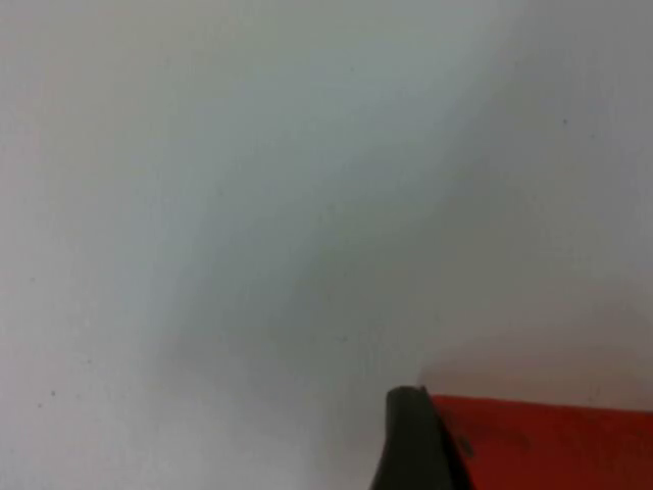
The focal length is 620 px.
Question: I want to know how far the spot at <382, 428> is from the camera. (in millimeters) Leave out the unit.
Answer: 134

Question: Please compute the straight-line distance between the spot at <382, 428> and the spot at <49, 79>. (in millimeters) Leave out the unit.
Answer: 101

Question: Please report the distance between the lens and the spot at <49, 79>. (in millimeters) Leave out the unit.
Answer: 129

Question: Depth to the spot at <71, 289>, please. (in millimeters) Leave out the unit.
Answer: 132

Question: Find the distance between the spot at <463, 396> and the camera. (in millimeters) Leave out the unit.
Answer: 133

